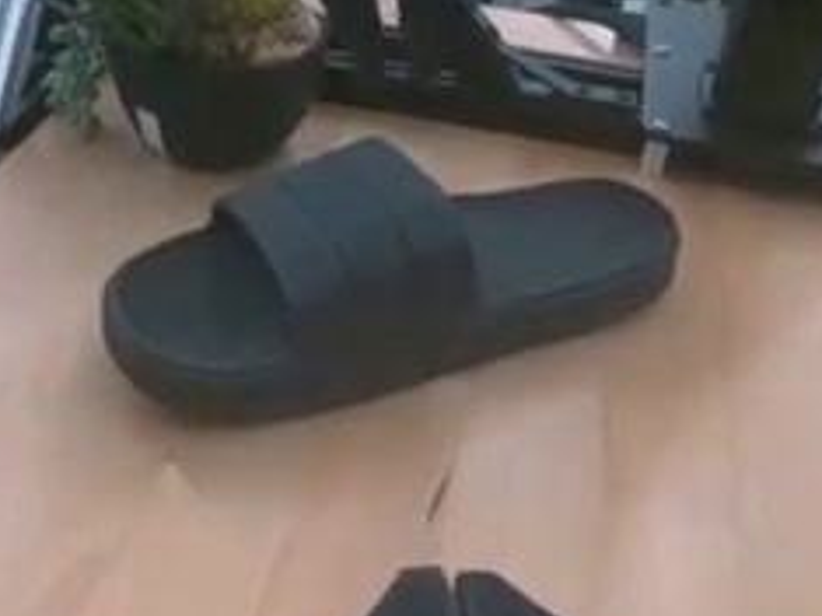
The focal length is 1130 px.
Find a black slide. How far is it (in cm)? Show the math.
Position in the image: (362, 281)
Edge pixels: (349, 148), (422, 382)
Size in pixels = √((422 − 349)² + (382 − 148)²) = 245 px
Real size ≈ 8.8 cm
Depth = focal length × real size ÷ size in pixels = 1130 × 8.8 ÷ 245 = 40.6 cm
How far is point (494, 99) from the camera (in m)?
0.577
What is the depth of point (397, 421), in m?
0.396
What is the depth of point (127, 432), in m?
0.379
